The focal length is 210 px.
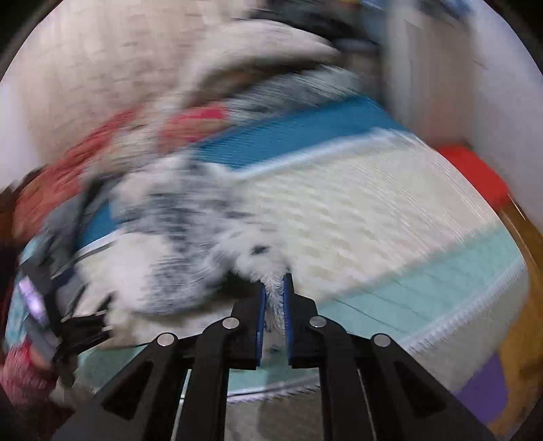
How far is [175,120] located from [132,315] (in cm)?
67.7

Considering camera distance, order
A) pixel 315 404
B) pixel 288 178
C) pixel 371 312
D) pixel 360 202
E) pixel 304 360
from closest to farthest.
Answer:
pixel 304 360
pixel 315 404
pixel 371 312
pixel 360 202
pixel 288 178

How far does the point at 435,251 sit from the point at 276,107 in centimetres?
63.6

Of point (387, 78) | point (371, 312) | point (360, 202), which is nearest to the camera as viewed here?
point (371, 312)

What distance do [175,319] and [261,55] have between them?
0.750 metres

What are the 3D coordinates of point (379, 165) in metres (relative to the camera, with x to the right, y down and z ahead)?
(0.225, -0.136, 0.379)

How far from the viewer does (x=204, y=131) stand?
0.620m

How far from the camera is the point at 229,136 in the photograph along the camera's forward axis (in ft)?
2.150

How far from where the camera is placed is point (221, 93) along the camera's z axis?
613 millimetres

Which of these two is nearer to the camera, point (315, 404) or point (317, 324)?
point (317, 324)

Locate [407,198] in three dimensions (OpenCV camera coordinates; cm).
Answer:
(23.3, -5.4, 30.1)

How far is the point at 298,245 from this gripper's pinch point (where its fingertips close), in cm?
18.1

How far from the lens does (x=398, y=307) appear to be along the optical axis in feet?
0.665

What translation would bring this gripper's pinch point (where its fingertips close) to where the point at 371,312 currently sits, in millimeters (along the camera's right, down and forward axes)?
(115, 60, 82)

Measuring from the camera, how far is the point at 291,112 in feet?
2.076

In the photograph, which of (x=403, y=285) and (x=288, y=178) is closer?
(x=403, y=285)

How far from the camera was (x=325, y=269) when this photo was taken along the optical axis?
26.8 cm

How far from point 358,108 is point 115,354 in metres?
0.940

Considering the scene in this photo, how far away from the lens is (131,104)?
32.56 inches

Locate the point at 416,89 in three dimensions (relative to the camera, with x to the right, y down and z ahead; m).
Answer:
(0.468, -0.456, 0.429)

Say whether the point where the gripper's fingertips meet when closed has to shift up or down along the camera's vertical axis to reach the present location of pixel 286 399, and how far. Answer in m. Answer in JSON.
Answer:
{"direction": "down", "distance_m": 0.149}

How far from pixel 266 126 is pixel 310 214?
0.443m

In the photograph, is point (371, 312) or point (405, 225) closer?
point (371, 312)

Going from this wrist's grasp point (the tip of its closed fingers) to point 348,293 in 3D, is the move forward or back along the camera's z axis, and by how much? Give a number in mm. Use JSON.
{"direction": "forward", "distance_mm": 107}

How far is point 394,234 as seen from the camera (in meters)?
0.267

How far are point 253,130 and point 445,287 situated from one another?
66.7 centimetres

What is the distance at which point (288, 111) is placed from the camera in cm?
62.8
